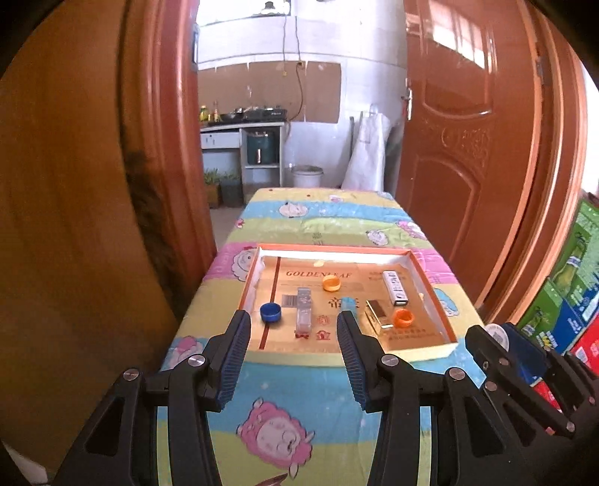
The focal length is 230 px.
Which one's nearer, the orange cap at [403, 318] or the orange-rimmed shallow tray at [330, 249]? The orange cap
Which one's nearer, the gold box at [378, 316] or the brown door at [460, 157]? The gold box
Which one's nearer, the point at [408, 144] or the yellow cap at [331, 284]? The yellow cap at [331, 284]
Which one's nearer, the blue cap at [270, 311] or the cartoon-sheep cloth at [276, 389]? The cartoon-sheep cloth
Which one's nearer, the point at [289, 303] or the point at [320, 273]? The point at [289, 303]
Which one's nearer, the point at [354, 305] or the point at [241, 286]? The point at [354, 305]
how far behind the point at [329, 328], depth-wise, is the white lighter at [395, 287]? Approx. 55 mm
